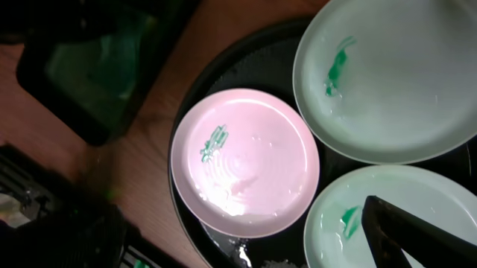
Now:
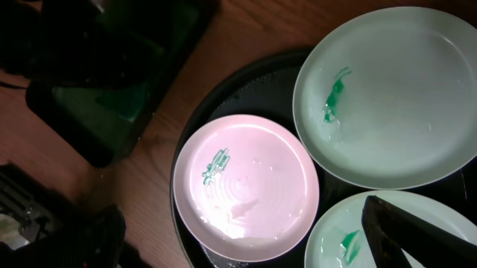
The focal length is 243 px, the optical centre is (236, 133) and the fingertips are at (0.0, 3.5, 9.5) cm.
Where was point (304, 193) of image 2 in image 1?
[304, 169]
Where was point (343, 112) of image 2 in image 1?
[346, 85]
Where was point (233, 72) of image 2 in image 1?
[231, 44]
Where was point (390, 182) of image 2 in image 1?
[392, 156]
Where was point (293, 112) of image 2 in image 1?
[293, 86]
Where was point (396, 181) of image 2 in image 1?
[398, 155]
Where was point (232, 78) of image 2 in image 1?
[230, 51]
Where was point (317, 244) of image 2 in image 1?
[316, 220]
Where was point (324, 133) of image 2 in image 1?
[325, 107]
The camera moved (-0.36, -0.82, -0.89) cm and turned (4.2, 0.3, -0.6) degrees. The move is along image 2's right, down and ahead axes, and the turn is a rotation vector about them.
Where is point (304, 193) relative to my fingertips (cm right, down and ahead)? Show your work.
In image 1: (304, 169)
Lens distortion: small
With the camera's turn undone = (304, 169) rotated by (-4.2, -0.3, 0.6) degrees = (303, 188)
Shift in y = 188 - 193 = -5 px, too small to triangulate
Estimated depth ≈ 30.1 cm
Right of the camera = (x - centre x) · depth / focal length = (304 - 236) · 30.1 / 243 = 8.4 cm
Down from the camera = (y - centre y) · depth / focal length = (193 - 133) · 30.1 / 243 = 7.4 cm
From the fingertips = (right, down, depth) - fingertips = (8.4, 7.4, 30.1) - (0.0, 3.5, 9.5) = (8.4, 3.9, 20.6) cm
Would closing now pinch that exact spot? no
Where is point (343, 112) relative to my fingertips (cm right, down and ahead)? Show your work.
In image 1: (346, 85)
Lens distortion: small
With the camera's turn undone = (346, 85) rotated by (-4.2, -0.3, 0.6) degrees = (344, 104)
Shift in y = 104 - 112 = -8 px, too small to triangulate
Estimated depth ≈ 28.2 cm
Right of the camera ≈ 12.6 cm
Down from the camera ≈ -2.4 cm
From the fingertips = (right, down, depth) - fingertips = (12.6, -2.4, 28.2) - (0.0, 3.5, 9.5) = (12.6, -5.9, 18.7) cm
Would closing now pinch that exact spot? no
